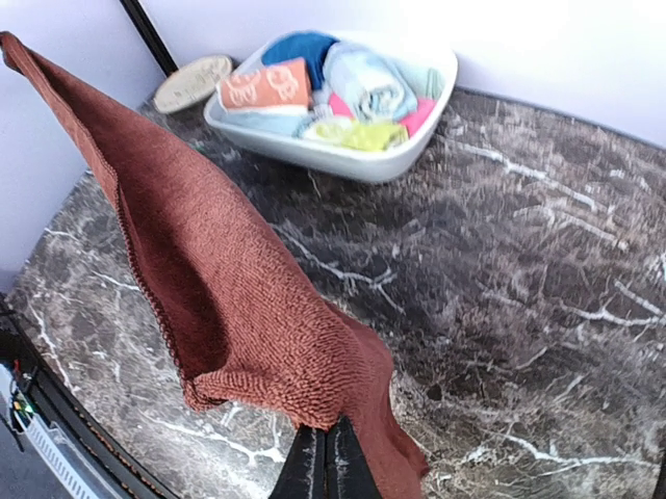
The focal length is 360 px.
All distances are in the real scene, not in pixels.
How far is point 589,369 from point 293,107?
49.2cm

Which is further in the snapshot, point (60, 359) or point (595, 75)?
point (60, 359)

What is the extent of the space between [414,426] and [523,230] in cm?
26.1

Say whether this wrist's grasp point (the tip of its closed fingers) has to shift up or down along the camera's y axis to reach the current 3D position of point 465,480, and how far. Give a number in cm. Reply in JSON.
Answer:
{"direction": "down", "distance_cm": 17.0}

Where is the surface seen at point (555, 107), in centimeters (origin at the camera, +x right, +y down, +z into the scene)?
(38.4, -23.6, 47.2)

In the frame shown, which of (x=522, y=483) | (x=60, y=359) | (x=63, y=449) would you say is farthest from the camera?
(x=60, y=359)

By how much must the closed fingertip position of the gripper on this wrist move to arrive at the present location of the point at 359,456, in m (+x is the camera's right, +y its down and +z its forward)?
(0.008, -0.006, -0.023)

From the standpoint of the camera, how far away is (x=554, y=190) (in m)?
0.402

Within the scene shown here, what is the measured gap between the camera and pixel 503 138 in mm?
460

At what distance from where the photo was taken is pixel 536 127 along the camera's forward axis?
0.457m

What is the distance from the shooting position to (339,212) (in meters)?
0.459

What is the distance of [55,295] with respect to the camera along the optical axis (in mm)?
517

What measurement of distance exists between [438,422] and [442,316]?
113 mm

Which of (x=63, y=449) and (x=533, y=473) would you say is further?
(x=63, y=449)

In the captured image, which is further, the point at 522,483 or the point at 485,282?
the point at 485,282

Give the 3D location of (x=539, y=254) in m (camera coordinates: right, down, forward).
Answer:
(0.255, 0.005, 0.368)

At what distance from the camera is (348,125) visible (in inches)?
17.91

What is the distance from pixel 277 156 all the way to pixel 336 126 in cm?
10.4

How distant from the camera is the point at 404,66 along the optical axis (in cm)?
49.3

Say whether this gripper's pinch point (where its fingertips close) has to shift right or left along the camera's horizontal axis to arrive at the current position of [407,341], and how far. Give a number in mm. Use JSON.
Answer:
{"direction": "right", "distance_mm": 88}

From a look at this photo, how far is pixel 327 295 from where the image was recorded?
0.406m

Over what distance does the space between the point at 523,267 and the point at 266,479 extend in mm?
367

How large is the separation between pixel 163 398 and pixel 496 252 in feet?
1.440

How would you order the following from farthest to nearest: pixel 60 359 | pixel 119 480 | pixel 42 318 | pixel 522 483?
pixel 42 318 > pixel 60 359 > pixel 119 480 > pixel 522 483

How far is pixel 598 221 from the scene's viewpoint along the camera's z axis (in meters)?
0.364

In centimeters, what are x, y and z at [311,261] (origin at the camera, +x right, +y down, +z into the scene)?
(-1.4, 1.4, 43.3)

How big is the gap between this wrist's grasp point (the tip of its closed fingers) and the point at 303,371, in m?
0.019
